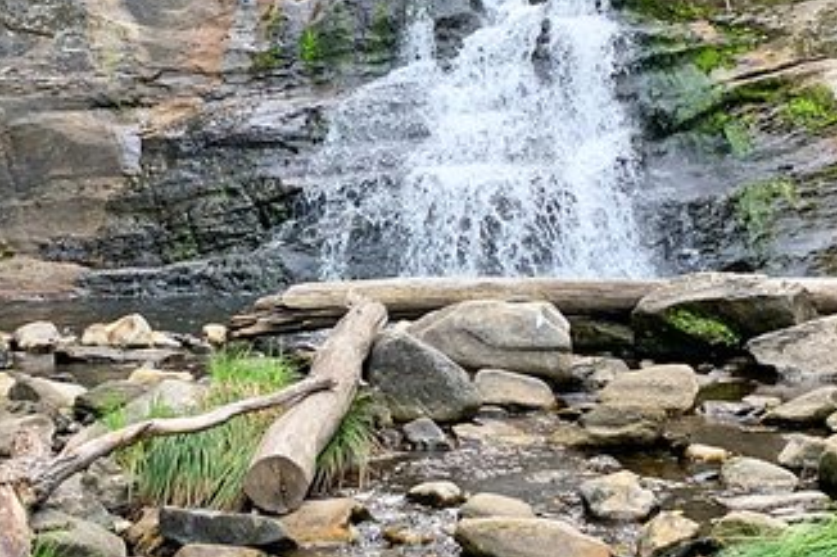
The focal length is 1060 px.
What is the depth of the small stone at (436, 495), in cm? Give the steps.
Edge pixels: (406, 494), (465, 494)
True size ≈ 27.8 cm
Size in pixels = 465 - 406 = 59 px
Distance = focal length × true size / size in pixels = 1060 × 27.8 / 59 = 499.5 cm
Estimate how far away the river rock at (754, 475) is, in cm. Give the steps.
Edge pixels: (718, 477), (799, 477)
True size ≈ 37.4 cm
Size in pixels = 799 - 718 = 81 px
Distance = focal length × true size / size in pixels = 1060 × 37.4 / 81 = 489.4 cm
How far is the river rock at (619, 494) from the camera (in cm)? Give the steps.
Edge pixels: (579, 497), (657, 497)
True size ≈ 35.0 cm
Size in pixels = 657 - 579 = 78 px
Distance = focal length × true size / size in pixels = 1060 × 35.0 / 78 = 475.6 cm
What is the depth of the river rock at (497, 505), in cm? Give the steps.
Edge pixels: (459, 508), (532, 508)
True size ≈ 32.2 cm
Size in pixels = 532 - 459 = 73 px
Distance = focal length × true size / size in pixels = 1060 × 32.2 / 73 = 467.6 cm
